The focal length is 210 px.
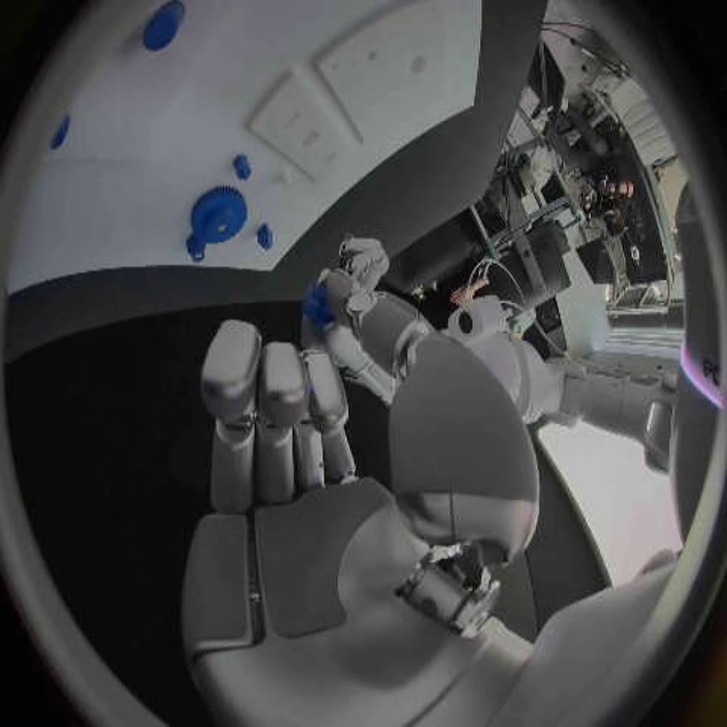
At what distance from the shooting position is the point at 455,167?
30.0 centimetres

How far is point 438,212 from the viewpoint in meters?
0.488

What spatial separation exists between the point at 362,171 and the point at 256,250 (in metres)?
0.177

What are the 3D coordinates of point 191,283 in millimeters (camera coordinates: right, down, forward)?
(-241, -92, 232)

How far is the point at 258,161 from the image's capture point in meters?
0.144

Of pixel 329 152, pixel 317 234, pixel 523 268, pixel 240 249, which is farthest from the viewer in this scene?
pixel 523 268

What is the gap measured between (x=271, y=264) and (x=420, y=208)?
34.8 centimetres

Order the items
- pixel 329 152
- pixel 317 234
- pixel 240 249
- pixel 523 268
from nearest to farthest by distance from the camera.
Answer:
pixel 329 152
pixel 240 249
pixel 317 234
pixel 523 268

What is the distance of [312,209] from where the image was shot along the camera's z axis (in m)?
0.258

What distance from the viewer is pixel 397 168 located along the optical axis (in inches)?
10.16

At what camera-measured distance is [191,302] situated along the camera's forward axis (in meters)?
0.265

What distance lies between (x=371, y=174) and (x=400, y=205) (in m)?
0.146

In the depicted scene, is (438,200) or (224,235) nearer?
(224,235)

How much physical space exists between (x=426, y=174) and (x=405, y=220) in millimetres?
154

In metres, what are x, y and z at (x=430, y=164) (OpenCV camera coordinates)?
(0.125, -0.269, 0.273)

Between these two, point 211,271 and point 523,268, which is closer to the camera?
point 211,271

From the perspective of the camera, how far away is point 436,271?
4.656ft

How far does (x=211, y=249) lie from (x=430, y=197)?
0.433 m

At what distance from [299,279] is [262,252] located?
182 mm

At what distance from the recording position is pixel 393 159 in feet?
0.769

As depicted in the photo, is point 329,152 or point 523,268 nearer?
point 329,152

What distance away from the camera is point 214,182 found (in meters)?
0.133

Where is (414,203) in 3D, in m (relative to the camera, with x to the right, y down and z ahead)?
(0.124, -0.278, 0.387)
